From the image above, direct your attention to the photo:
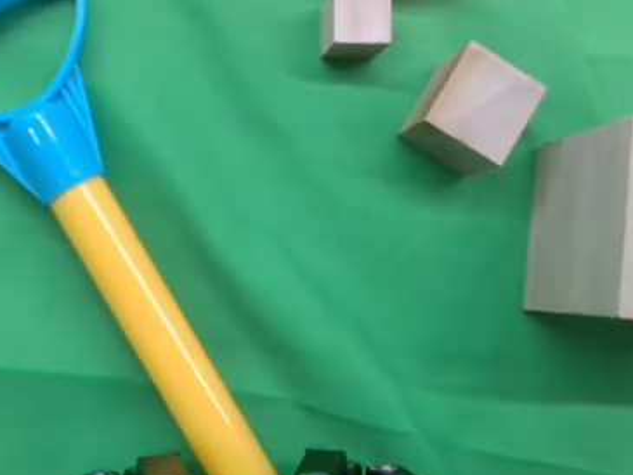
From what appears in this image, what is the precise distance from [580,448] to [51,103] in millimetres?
220

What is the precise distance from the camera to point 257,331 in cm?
27.2

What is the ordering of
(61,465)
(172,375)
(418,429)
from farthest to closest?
(418,429) → (61,465) → (172,375)

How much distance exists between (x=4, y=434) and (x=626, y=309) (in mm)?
198

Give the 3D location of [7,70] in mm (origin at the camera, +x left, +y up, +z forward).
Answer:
(104, 57, 259)

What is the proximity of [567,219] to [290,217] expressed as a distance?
9.3 cm

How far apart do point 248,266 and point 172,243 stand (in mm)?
28

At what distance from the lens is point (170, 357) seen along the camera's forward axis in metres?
0.207

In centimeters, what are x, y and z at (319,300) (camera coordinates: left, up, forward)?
(-0.1, -2.2, 27.7)

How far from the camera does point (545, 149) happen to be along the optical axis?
0.290m

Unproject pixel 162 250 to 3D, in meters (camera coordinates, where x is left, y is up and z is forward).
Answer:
(0.053, -0.004, 0.267)

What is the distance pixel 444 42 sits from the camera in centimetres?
29.2

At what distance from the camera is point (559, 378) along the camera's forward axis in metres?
0.293

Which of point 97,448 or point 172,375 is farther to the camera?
point 97,448

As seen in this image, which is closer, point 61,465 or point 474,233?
point 61,465

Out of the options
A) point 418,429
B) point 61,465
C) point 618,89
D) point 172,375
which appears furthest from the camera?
point 618,89

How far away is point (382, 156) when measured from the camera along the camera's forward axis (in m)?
0.285

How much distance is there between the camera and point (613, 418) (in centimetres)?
29.6

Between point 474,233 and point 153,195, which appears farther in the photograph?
point 474,233

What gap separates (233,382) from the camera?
27.0 cm

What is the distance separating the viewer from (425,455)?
278 millimetres

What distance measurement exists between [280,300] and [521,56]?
0.127 metres

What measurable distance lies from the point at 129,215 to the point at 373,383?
104 millimetres
